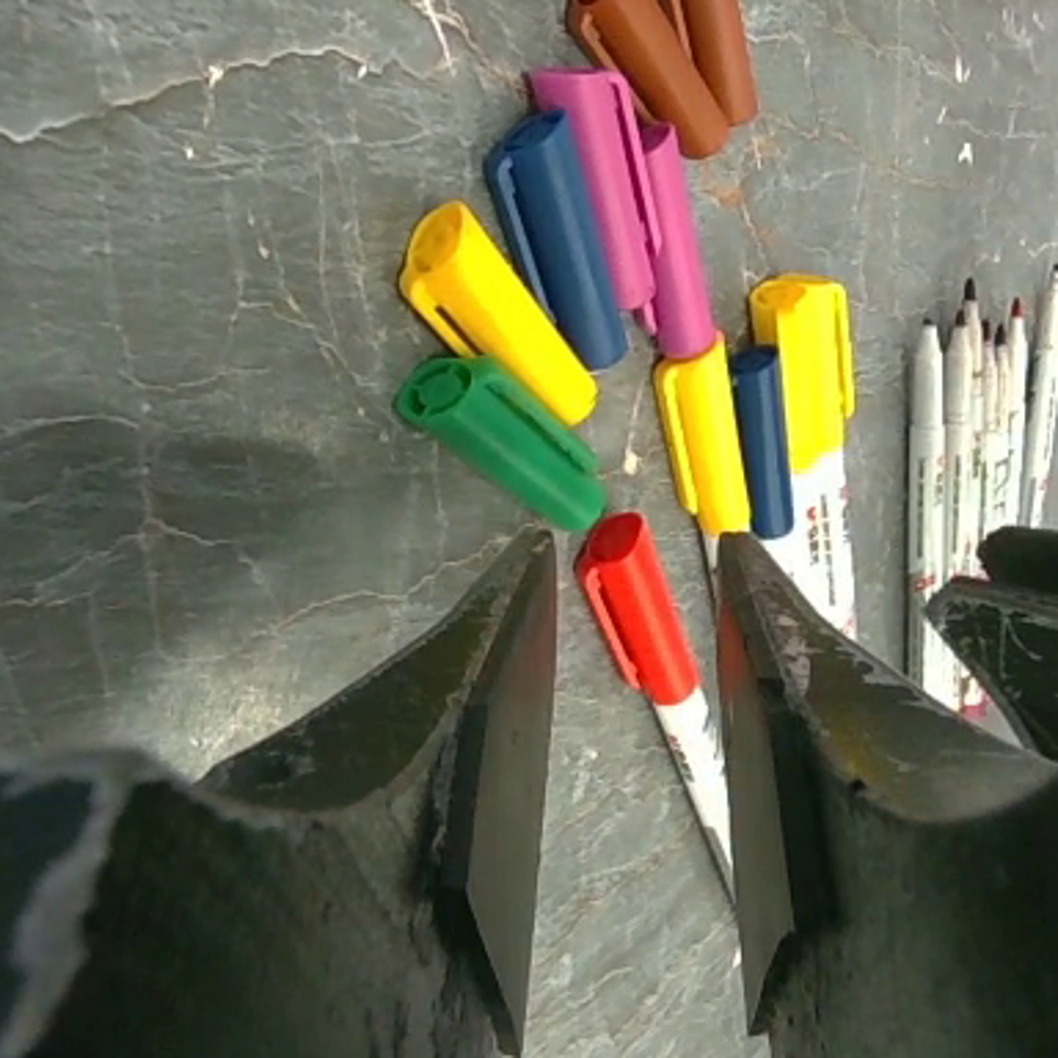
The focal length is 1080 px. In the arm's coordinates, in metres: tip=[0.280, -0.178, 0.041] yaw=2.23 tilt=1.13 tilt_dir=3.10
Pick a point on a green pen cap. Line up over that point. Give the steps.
Green pen cap: pixel (464, 403)
Spot straight below the gripper: (462, 525)
Error right in the picture: about -0.009 m
Error up in the picture: about 0.021 m
Picture right, in the arm's axes = (cos(yaw), sin(yaw)) = (cos(2.23), sin(2.23)) = (-0.612, 0.790)
Picture up, in the arm's axes = (-sin(yaw), cos(yaw)) = (-0.790, -0.612)
Move = error right * picture right + error up * picture up = -0.009 * (-0.612, 0.790) + 0.021 * (-0.790, -0.612) = (-0.011, -0.020) m
Goal = tip + move = (0.280, -0.178) + (-0.011, -0.020) = (0.269, -0.198) m
Length of the move = sqrt((-0.011)^2 + (-0.020)^2) = 0.023 m
Lined up before moving (within 0.02 m)? 0.023 >= 0.02, so no
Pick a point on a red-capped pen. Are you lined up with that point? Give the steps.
Red-capped pen: pixel (618, 568)
Spot straight below the gripper: (462, 525)
Error right in the picture: about 0.029 m
Error up in the picture: about -0.012 m
Picture right, in the arm's axes = (cos(yaw), sin(yaw)) = (cos(2.23), sin(2.23)) = (-0.612, 0.790)
Picture up, in the arm's axes = (-sin(yaw), cos(yaw)) = (-0.790, -0.612)
Move = error right * picture right + error up * picture up = 0.029 * (-0.612, 0.790) + (-0.012) * (-0.790, -0.612) = (-0.008, 0.030) m
Goal = tip + move = (0.280, -0.178) + (-0.008, 0.030) = (0.272, -0.148) m
Length of the move = sqrt((-0.008)^2 + 0.030^2) = 0.031 m
Lined up (within 0.02 m)? 0.031 >= 0.02, so no
